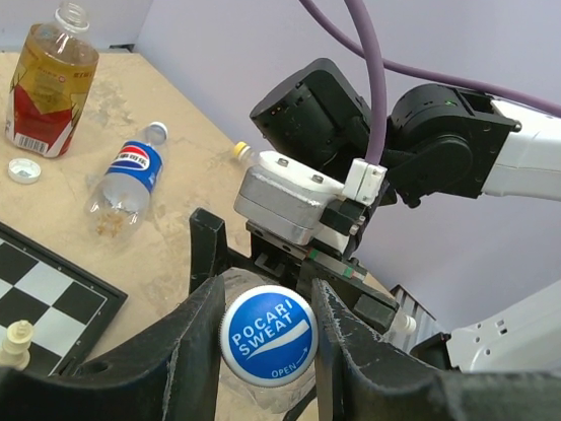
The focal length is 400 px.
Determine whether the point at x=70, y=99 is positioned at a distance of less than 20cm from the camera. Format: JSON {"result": false}
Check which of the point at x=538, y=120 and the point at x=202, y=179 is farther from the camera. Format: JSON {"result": "point at x=202, y=179"}
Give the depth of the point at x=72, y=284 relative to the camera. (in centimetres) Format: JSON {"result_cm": 38.2}
